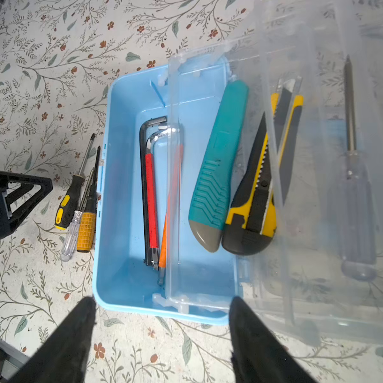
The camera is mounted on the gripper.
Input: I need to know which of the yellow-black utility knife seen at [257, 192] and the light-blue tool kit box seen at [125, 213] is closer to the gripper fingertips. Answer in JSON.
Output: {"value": "yellow-black utility knife"}
